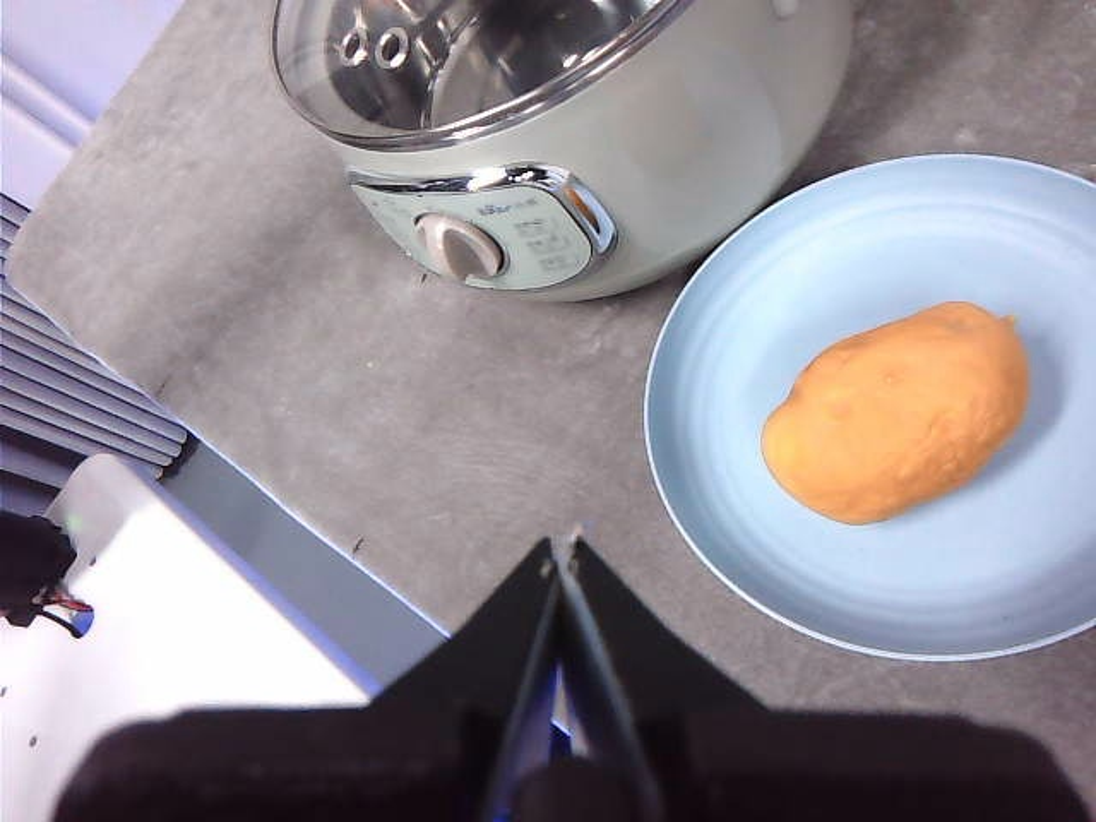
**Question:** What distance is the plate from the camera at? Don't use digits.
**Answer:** thirteen inches

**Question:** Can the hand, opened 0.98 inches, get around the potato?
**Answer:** no

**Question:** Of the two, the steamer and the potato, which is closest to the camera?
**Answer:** the potato

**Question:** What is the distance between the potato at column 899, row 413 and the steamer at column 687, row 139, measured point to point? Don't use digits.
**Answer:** five inches

